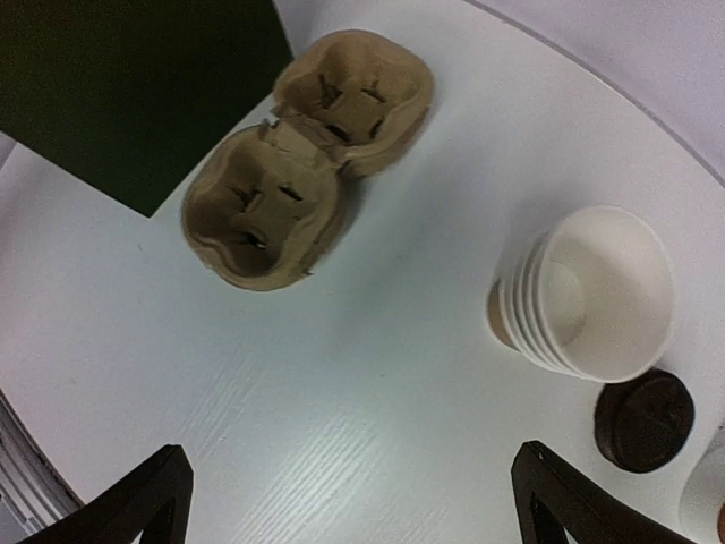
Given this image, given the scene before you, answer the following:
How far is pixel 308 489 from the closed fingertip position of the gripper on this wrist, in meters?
0.24

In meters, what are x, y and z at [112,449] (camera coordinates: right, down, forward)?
(-0.239, 0.175, 0.308)

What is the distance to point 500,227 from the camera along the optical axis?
1.029 feet

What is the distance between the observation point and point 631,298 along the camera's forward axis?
0.19m

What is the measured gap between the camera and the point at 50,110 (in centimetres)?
18.5

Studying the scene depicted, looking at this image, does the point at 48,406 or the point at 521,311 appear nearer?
the point at 521,311

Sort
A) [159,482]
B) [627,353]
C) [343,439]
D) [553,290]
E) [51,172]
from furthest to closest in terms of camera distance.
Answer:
[51,172]
[343,439]
[553,290]
[627,353]
[159,482]

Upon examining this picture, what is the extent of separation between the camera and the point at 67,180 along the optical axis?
36.4 cm

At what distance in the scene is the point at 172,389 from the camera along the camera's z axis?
0.31 meters

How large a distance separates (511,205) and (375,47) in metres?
0.17

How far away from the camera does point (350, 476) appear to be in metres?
0.29

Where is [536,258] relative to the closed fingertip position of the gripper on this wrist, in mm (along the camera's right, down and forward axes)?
(90, -59, 83)

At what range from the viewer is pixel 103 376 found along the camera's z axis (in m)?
0.32

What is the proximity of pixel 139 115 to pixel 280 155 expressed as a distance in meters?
0.12

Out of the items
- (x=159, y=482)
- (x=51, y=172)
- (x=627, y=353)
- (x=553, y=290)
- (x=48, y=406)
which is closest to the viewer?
(x=159, y=482)

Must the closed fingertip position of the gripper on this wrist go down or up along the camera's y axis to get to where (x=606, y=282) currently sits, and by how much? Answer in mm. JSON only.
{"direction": "up", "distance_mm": 46}

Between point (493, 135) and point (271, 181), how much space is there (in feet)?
0.67

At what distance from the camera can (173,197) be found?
0.34m

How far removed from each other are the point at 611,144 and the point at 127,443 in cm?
55.9

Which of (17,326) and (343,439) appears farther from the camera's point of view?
(17,326)

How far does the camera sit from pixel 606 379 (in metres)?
0.15

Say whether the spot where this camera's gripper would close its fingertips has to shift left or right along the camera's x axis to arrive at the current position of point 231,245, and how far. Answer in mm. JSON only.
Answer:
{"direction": "left", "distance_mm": 85}

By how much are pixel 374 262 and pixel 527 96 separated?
8.94 inches

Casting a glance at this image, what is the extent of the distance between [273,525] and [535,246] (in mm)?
302

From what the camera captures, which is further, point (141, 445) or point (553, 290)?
point (141, 445)

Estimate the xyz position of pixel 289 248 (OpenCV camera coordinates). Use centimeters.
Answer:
(-4.2, -1.5, 24.8)

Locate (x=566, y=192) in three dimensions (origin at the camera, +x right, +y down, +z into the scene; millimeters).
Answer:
(193, -73, 314)
